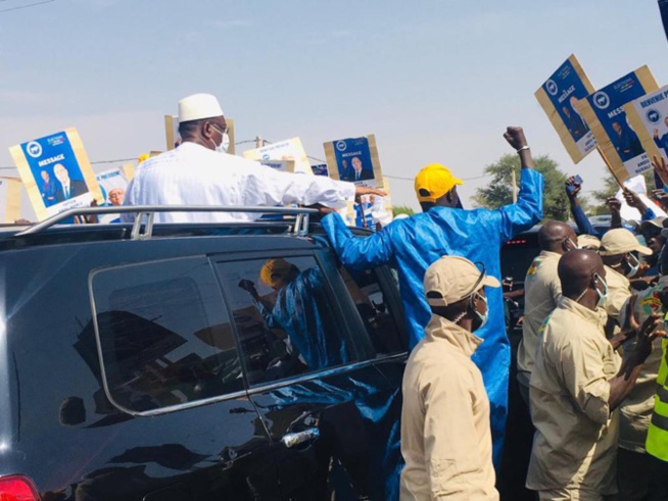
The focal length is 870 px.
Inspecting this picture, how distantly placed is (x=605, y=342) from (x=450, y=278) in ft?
4.29

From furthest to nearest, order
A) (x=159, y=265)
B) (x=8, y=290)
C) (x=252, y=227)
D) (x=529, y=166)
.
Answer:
(x=529, y=166) > (x=252, y=227) > (x=159, y=265) > (x=8, y=290)

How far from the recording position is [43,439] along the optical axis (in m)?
2.38

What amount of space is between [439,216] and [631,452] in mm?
1578

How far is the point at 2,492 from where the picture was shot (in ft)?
7.39

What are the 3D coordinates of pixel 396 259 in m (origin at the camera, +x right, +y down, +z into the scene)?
(0.31, 0.04, 4.25)

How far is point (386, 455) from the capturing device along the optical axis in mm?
3656

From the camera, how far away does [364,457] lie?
3502 millimetres

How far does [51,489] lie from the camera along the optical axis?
7.67 feet

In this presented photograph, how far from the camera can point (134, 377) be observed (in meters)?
2.72

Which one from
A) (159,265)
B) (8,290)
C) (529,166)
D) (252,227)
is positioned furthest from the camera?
(529,166)

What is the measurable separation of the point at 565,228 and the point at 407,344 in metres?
1.93

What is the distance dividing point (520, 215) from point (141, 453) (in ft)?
8.35

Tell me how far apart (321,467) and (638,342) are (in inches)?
63.4

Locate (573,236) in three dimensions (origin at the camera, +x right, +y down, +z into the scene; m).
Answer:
(1.57, -0.09, 5.70)

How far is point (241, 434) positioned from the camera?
292cm

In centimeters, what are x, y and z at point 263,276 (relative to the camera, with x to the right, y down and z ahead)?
(-29, 10, 350)

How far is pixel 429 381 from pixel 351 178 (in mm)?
8902

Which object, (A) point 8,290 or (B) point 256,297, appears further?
(B) point 256,297

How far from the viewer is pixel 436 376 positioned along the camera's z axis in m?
2.91

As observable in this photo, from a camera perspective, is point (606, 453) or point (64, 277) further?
point (606, 453)

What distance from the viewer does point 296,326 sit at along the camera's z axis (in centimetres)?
360
